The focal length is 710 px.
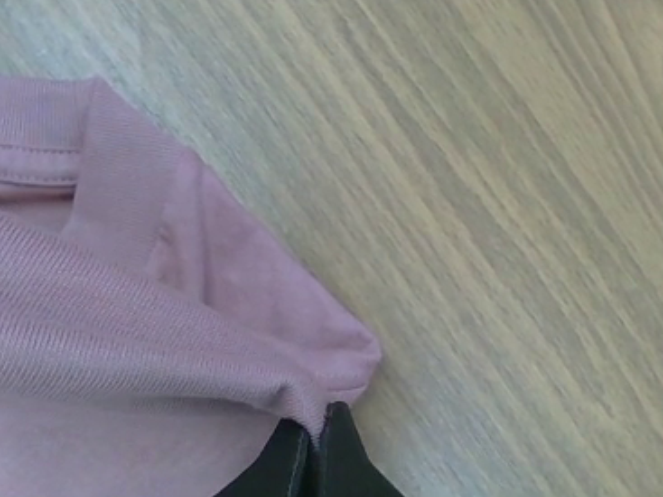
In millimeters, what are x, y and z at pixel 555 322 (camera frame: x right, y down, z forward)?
(64, 21, 200)

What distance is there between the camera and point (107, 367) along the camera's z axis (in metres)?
0.151

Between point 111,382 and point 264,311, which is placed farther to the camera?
point 264,311

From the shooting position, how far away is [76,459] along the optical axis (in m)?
0.177

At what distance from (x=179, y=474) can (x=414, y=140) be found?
11.0 cm

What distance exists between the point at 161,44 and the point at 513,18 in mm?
98

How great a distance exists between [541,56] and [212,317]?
4.69 inches

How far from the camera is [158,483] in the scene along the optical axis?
179 mm

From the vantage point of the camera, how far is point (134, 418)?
0.580ft

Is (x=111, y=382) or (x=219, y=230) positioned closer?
(x=111, y=382)

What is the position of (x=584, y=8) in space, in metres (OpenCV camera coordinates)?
(0.072, -0.068, 0.208)

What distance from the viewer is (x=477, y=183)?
0.662 feet

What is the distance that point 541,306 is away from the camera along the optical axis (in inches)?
7.88

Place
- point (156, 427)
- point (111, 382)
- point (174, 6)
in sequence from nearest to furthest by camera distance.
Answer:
1. point (111, 382)
2. point (156, 427)
3. point (174, 6)

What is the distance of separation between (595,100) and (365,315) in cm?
9.0

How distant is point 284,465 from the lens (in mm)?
105

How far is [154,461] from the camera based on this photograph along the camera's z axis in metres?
0.179

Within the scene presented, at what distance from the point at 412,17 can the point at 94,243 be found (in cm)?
10.6

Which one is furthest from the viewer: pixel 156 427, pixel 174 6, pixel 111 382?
pixel 174 6

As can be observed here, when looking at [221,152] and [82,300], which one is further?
[221,152]

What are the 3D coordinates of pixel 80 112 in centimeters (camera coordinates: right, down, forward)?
(-6.6, -3.5, 19.2)

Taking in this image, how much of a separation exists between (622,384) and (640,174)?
61 mm

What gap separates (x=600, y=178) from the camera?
8.05 inches
